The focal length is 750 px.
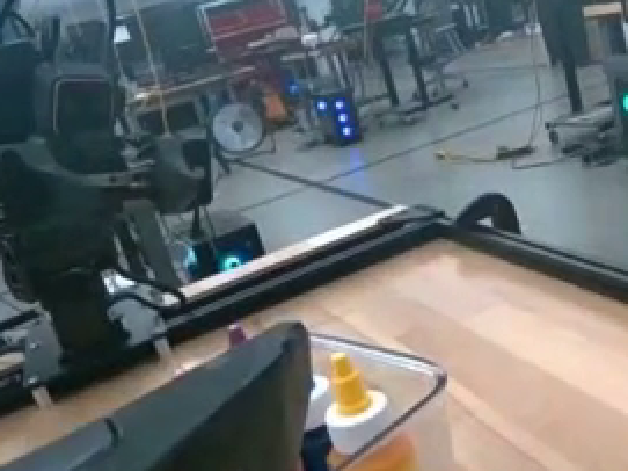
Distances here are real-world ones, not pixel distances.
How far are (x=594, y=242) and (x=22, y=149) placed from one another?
8.712ft

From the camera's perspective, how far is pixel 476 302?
0.609 metres

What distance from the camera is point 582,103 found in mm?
4611

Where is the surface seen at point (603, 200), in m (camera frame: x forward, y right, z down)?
(3.276, 1.336, -0.163)

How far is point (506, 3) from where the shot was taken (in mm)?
5079

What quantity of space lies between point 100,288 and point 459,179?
385.1cm

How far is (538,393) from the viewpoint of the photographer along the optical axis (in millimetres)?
448

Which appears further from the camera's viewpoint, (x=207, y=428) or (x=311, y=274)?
(x=311, y=274)

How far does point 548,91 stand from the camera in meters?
4.876

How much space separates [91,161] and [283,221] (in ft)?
12.290

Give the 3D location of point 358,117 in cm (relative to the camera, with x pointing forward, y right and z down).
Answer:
(543.7, 34.0, -84.8)

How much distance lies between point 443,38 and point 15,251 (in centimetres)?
494.7

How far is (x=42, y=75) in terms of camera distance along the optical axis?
60.6 centimetres

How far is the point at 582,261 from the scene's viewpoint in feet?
1.941

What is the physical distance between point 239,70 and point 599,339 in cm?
510.4

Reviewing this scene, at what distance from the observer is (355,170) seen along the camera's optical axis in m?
5.106

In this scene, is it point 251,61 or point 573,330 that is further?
point 251,61

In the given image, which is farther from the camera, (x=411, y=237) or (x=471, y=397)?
(x=411, y=237)

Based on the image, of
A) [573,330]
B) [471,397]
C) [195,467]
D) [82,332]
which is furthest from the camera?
[82,332]

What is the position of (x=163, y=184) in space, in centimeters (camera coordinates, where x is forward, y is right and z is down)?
(59.3, -10.7, -3.8)

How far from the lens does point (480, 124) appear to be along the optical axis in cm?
505.7

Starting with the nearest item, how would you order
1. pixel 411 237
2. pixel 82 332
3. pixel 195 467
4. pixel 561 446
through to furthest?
pixel 195 467, pixel 561 446, pixel 82 332, pixel 411 237

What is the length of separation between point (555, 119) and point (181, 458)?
16.182 ft
